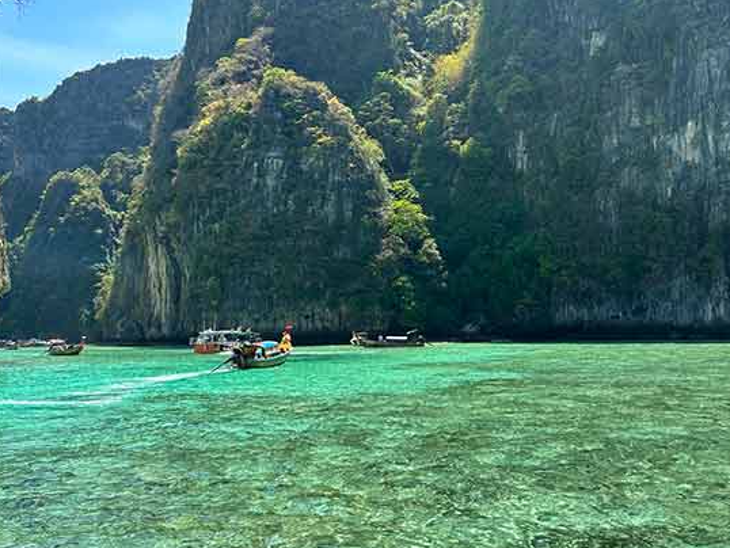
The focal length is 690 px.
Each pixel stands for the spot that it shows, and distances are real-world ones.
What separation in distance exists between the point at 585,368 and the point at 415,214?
50221mm

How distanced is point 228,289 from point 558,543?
72845 millimetres

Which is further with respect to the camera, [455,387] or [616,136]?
[616,136]

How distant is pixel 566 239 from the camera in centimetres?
7554

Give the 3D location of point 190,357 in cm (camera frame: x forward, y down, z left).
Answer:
(5053, 605, 1256)

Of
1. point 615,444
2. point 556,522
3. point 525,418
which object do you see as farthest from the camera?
point 525,418

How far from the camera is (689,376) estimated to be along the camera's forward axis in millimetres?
24652

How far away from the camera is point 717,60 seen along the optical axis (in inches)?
2712

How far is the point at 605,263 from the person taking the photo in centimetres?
7155

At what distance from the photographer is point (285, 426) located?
15629 millimetres

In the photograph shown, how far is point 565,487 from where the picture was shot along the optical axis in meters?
9.41

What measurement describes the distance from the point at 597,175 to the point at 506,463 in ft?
231

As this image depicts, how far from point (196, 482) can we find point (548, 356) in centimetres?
3369

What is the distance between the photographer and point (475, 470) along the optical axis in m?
10.7

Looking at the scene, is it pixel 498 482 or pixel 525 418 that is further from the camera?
pixel 525 418

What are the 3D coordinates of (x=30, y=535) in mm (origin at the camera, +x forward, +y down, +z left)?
(8121, 2999, 3824)

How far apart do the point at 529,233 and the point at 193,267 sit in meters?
39.1

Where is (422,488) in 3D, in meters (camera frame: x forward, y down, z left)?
(9.64, 3.03, -0.82)

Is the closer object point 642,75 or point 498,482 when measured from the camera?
point 498,482

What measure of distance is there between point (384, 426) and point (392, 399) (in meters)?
5.34

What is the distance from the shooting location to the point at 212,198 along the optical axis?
264ft

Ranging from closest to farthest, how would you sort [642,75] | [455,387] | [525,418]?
[525,418]
[455,387]
[642,75]

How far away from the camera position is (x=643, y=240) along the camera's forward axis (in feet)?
230
